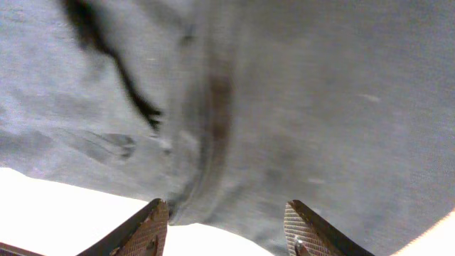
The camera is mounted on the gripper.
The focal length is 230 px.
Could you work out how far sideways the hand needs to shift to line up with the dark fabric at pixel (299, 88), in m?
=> Probably 0.045 meters right.
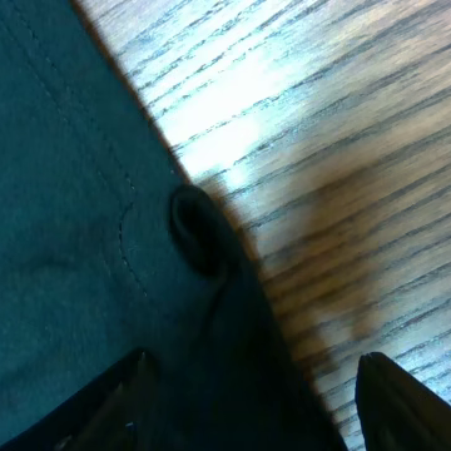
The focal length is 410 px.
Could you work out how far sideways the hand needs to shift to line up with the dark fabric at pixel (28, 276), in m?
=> Probably 0.063 meters left.
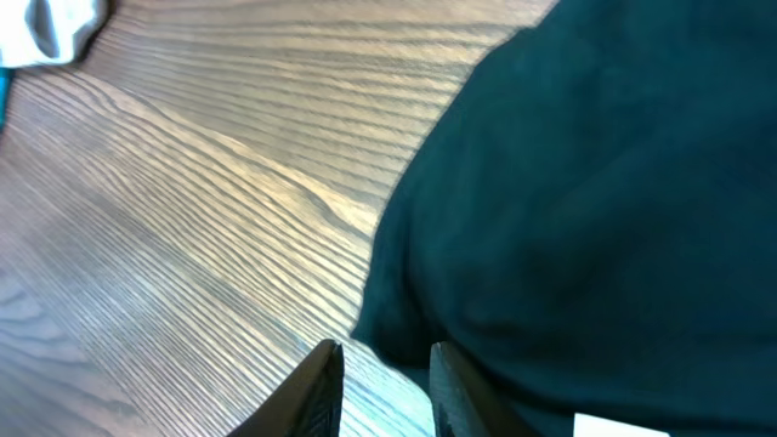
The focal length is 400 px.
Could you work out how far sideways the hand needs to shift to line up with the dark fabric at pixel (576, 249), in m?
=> Probably 0.072 meters right.
